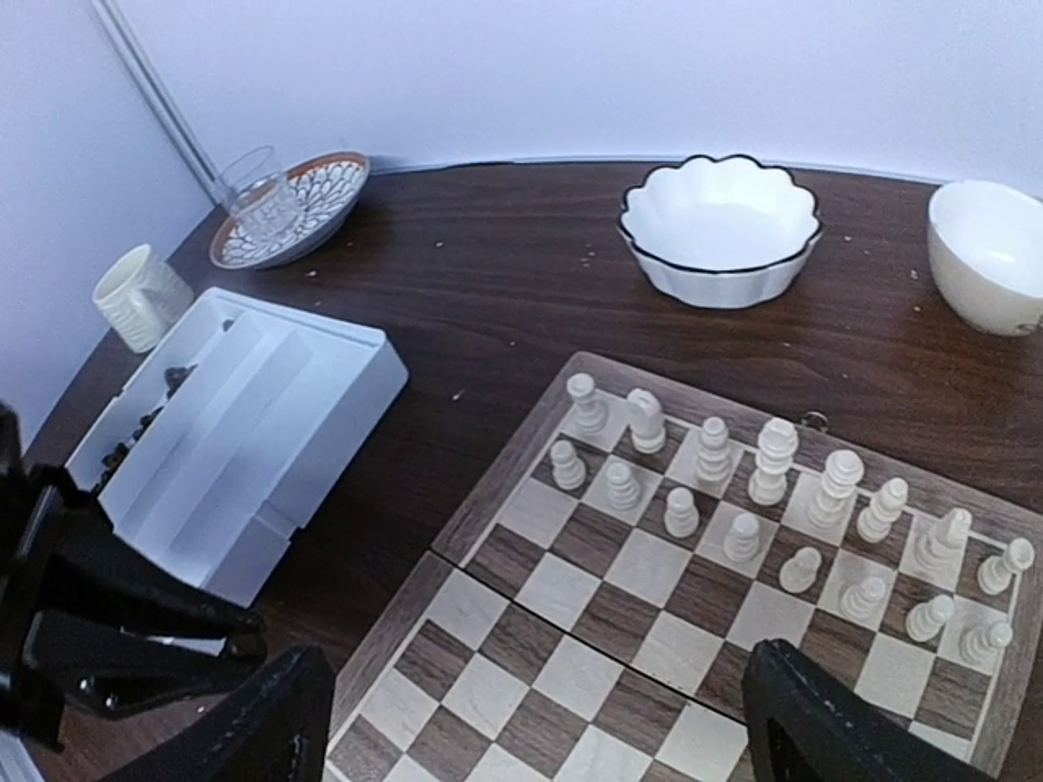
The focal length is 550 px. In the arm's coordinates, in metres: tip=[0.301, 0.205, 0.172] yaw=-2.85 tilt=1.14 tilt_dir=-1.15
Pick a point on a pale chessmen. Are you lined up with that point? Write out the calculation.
Pale chessmen: pixel (885, 509)
Going straight down, the gripper lands at: (627, 731)
Error right in the image ≈ 0.119 m
Error up in the image ≈ 0.067 m
Image right, in the arm's axes = (cos(yaw), sin(yaw)) = (cos(-2.85), sin(-2.85)) = (-0.958, -0.287)
Image up, in the arm's axes = (-sin(yaw), cos(yaw)) = (0.287, -0.958)
Move = error right · image right + error up · image up = 0.119 · (-0.958, -0.287) + 0.067 · (0.287, -0.958) = (-0.095, -0.098) m
New position = tip + move = (0.301, 0.205) + (-0.095, -0.098) = (0.206, 0.107) m
Distance to move = √((-0.095)² + (-0.098)²) = 0.136 m
Lined up (within 0.02 m)? 0.136 ≥ 0.02, so no
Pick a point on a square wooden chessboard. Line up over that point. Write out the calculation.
Square wooden chessboard: pixel (566, 642)
Going straight down, the gripper lands at: (627, 731)
Error right in the image ≈ -0.024 m
Error up in the image ≈ 0.042 m
Image right, in the arm's axes = (cos(yaw), sin(yaw)) = (cos(-2.85), sin(-2.85)) = (-0.958, -0.287)
Image up, in the arm's axes = (-sin(yaw), cos(yaw)) = (0.287, -0.958)
Move = error right · image right + error up · image up = -0.024 · (-0.958, -0.287) + 0.042 · (0.287, -0.958) = (0.035, -0.033) m
New position = tip + move = (0.301, 0.205) + (0.035, -0.033) = (0.336, 0.172) m
Distance to move = √(0.035² + (-0.033)²) = 0.048 m
Lined up to begin with (within 0.02 m)? 0.048 ≥ 0.02, so no
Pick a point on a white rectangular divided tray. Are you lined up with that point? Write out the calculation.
White rectangular divided tray: pixel (240, 456)
Going straight down, the gripper lands at: (627, 731)
Error right in the image ≈ -0.269 m
Error up in the image ≈ 0.186 m
Image right, in the arm's axes = (cos(yaw), sin(yaw)) = (cos(-2.85), sin(-2.85)) = (-0.958, -0.287)
Image up, in the arm's axes = (-sin(yaw), cos(yaw)) = (0.287, -0.958)
Move = error right · image right + error up · image up = -0.269 · (-0.958, -0.287) + 0.186 · (0.287, -0.958) = (0.311, -0.101) m
New position = tip + move = (0.301, 0.205) + (0.311, -0.101) = (0.612, 0.104) m
Distance to move = √(0.311² + (-0.101)²) = 0.327 m
Lined up (within 0.02 m)? 0.327 ≥ 0.02, so no
